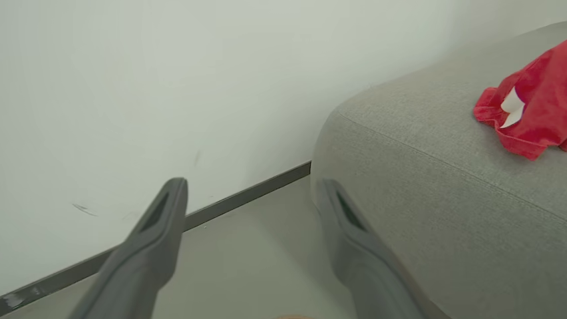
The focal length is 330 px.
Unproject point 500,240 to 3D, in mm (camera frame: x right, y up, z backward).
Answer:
(263, -99, -401)

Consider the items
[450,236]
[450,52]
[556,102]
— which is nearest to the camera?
[556,102]

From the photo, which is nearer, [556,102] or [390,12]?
[556,102]

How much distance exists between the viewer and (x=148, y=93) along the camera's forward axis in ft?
2.088

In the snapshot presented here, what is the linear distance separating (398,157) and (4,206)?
0.715 metres

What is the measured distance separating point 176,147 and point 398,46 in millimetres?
728

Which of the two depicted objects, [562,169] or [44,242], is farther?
[44,242]

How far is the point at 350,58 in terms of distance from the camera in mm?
910

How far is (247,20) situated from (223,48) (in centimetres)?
8.2

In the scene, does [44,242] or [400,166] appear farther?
[44,242]

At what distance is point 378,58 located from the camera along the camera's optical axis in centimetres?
97.2

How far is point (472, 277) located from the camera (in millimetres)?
440

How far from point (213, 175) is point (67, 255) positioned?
1.235ft

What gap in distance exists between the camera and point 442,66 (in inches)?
27.47

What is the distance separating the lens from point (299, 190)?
0.955m

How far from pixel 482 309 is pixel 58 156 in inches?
29.43

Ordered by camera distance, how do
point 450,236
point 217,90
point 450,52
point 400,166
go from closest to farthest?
point 450,236
point 400,166
point 217,90
point 450,52

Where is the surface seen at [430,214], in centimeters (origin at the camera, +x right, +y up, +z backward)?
(20.8, -7.8, -47.0)

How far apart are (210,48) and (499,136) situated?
53.8cm

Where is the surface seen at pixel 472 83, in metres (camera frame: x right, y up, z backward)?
(0.334, 0.135, -0.591)

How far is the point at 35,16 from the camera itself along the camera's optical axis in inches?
19.07

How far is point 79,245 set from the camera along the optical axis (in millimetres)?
675

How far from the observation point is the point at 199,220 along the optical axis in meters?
0.835
